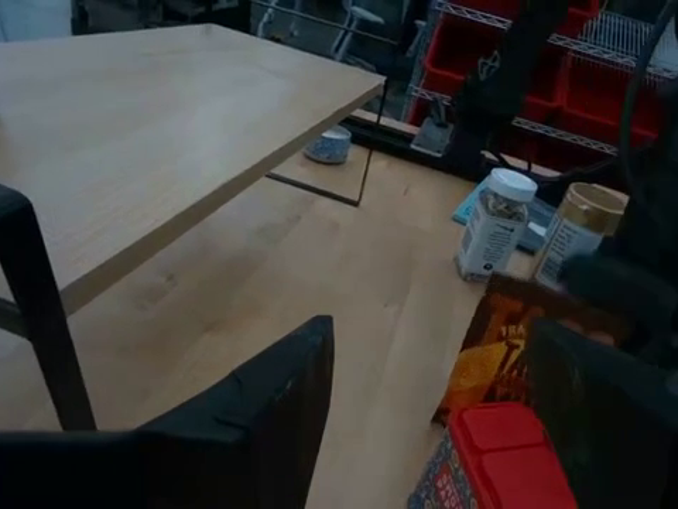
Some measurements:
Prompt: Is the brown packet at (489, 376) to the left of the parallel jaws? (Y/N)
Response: N

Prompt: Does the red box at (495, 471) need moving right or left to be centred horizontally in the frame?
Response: left

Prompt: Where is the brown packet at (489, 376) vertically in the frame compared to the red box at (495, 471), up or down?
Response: up

